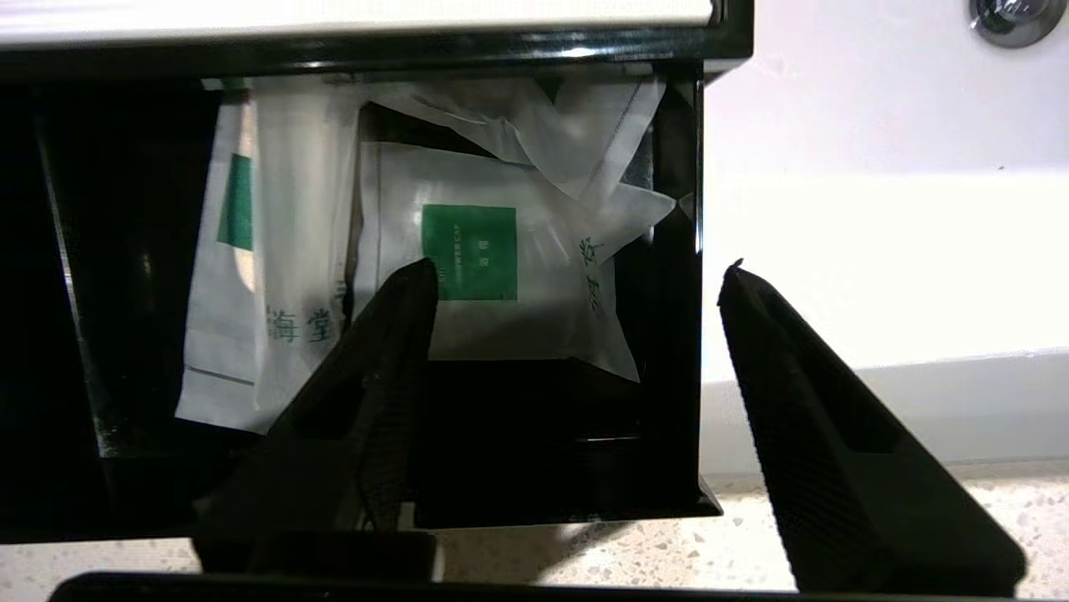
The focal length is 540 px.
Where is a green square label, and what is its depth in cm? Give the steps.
Pixel: (469, 232)
Edge pixels: (423, 252), (516, 252)
Size in pixels = 516 - 423 = 93 px
Real size ≈ 2.9 cm
Distance from the camera = focal length · real size / size in pixels = 540 · 2.9 / 93 = 16.8 cm
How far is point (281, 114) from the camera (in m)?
0.15
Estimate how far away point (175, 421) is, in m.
0.19
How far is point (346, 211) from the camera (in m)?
0.17
